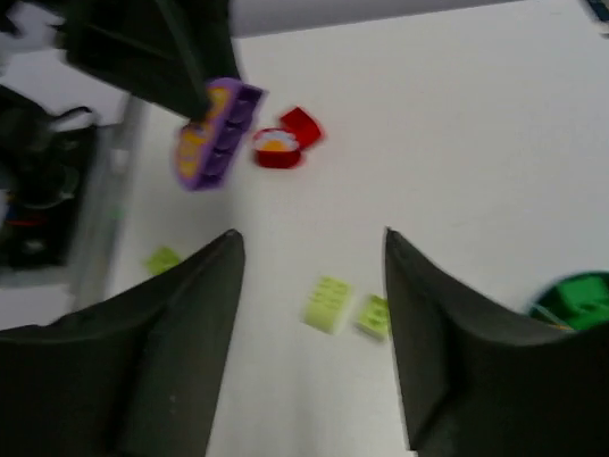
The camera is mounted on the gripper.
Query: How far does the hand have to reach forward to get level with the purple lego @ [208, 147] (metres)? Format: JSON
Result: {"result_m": 0.078}
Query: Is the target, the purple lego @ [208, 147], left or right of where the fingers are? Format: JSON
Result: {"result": "left"}
